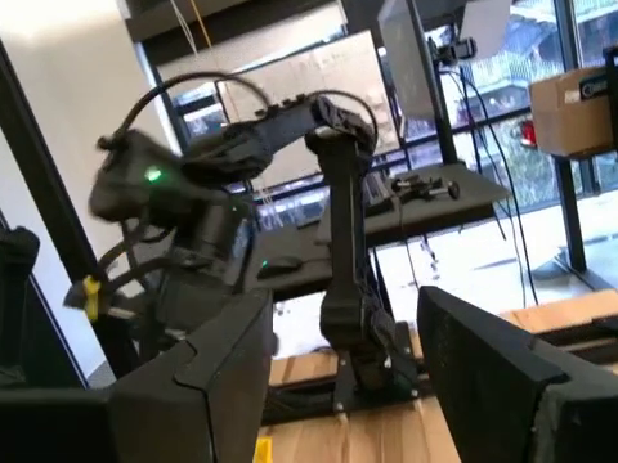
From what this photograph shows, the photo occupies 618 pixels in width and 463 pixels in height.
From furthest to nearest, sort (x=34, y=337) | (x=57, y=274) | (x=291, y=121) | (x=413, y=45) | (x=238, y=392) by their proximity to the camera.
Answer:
(x=57, y=274) > (x=34, y=337) > (x=413, y=45) > (x=291, y=121) > (x=238, y=392)

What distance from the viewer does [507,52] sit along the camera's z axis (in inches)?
123.41

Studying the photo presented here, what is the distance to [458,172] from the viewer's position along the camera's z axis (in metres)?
1.168

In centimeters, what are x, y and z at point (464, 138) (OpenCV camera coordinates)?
(122.3, -73.5, 326.3)

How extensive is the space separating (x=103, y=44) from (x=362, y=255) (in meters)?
3.527

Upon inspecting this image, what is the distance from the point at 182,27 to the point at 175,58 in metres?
0.253

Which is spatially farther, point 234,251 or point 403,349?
point 403,349

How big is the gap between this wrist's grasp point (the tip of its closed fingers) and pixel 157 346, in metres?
0.283

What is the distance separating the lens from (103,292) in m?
0.347

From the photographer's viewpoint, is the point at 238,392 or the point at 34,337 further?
the point at 34,337

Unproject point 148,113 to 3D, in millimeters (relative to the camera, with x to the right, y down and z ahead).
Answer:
(-1335, -983, 3466)

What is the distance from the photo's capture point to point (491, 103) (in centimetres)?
323.1

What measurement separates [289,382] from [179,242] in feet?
1.360

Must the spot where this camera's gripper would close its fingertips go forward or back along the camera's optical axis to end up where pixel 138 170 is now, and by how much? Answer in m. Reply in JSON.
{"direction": "forward", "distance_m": 0.225}

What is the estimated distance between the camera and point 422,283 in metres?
2.921

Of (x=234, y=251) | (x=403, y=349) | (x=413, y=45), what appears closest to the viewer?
(x=234, y=251)

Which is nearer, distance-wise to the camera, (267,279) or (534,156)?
(267,279)

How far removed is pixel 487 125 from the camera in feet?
10.416

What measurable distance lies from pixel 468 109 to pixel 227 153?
3160mm

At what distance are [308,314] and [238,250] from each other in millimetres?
2534

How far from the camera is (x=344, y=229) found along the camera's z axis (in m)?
0.593

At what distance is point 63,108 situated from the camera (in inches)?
125.89

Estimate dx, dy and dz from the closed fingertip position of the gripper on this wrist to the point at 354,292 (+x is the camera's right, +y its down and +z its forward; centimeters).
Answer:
(5.2, 6.5, 46.1)

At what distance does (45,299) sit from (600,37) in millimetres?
4170

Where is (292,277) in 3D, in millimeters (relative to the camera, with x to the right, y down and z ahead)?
(-39, 114, 1042)

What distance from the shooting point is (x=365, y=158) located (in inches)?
24.26

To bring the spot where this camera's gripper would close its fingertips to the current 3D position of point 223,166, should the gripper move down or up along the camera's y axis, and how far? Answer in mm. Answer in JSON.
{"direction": "up", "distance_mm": 78}
